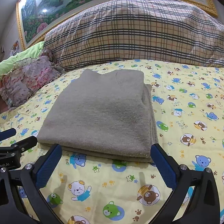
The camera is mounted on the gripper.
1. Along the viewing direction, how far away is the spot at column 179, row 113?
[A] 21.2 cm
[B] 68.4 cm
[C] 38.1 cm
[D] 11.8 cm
A
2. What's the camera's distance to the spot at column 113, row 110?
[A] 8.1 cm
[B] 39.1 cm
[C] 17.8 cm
C
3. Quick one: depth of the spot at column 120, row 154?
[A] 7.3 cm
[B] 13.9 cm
B
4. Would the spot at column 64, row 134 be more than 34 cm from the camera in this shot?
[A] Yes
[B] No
B
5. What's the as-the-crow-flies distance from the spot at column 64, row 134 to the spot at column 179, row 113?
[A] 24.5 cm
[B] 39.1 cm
A
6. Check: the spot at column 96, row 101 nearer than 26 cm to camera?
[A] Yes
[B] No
A
